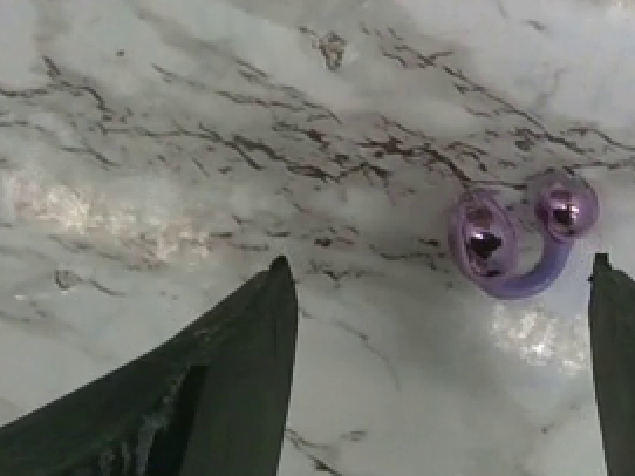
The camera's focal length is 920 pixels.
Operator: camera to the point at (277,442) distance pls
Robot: 14.3 cm
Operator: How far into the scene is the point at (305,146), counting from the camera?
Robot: 18.3 cm
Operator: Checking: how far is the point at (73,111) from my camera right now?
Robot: 18.5 cm
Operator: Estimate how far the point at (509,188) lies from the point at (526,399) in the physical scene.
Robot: 4.6 cm
